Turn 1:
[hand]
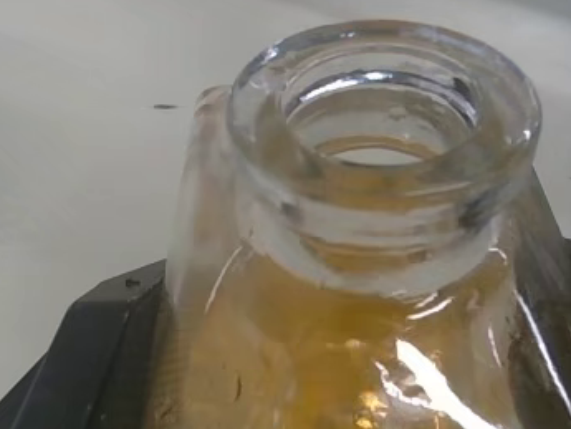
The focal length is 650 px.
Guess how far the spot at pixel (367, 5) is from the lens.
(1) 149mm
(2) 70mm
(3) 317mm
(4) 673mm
3
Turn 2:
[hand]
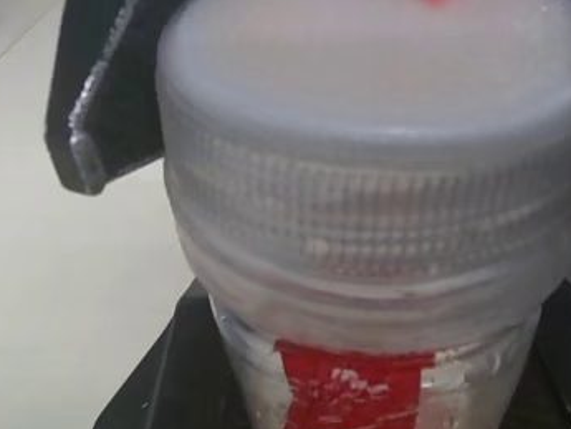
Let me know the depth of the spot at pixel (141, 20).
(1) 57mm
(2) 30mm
1
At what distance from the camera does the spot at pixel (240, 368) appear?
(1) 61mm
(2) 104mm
1
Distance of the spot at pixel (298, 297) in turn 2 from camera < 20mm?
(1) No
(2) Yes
1
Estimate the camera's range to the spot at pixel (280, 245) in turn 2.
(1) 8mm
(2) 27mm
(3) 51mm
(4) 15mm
3
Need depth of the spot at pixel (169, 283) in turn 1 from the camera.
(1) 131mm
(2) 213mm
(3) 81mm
3
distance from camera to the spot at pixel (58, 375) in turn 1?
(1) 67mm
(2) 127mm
1
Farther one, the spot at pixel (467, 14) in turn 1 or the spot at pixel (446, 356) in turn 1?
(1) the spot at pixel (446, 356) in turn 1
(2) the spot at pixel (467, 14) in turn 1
2
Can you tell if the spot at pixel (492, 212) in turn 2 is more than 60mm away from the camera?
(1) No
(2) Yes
1
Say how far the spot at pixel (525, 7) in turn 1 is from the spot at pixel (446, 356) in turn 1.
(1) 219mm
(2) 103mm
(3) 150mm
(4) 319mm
4
